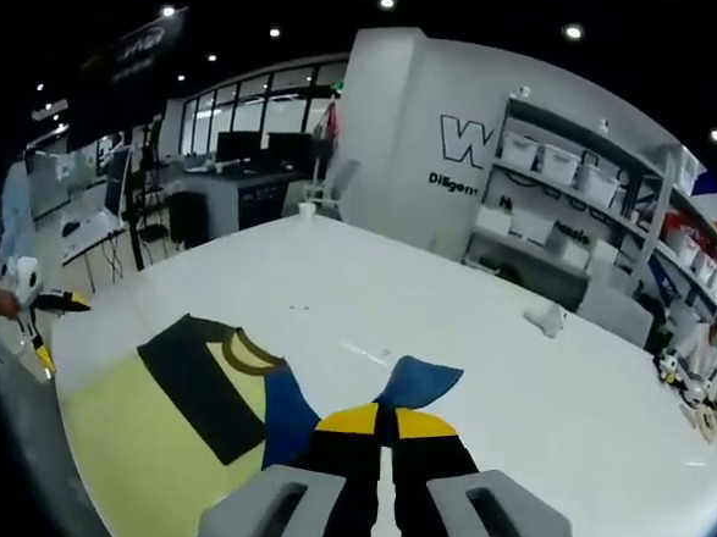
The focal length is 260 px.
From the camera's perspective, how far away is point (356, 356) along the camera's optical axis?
1.485ft

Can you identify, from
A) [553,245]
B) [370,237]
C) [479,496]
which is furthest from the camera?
[553,245]

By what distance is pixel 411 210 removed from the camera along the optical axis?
8.671ft

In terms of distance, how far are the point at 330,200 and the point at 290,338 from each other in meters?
1.721

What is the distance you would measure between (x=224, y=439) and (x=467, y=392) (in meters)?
0.409

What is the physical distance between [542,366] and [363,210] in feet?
7.969

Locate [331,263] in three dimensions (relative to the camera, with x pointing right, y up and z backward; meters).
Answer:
(-0.081, 0.017, -0.777)

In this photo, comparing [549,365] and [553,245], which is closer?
[549,365]

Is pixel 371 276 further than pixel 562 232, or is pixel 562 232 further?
pixel 562 232

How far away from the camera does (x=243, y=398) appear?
32.9 cm

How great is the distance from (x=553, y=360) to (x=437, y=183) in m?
2.241

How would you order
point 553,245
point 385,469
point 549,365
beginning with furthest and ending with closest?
point 553,245
point 549,365
point 385,469

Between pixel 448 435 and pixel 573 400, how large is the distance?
571mm

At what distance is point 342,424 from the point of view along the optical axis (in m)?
0.084

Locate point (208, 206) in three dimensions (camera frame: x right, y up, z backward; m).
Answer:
(-1.546, 0.652, -2.281)

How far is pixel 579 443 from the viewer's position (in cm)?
26.5

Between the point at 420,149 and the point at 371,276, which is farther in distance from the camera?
the point at 420,149

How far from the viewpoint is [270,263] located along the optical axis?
0.721 metres

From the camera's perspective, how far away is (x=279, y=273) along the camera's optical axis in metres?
0.673

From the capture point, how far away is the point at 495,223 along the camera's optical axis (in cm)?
175.8

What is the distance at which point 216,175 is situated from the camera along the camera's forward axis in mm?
2139

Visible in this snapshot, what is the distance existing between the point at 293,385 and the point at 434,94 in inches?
107.68

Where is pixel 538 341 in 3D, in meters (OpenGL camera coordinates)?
(0.482, -0.190, -0.556)
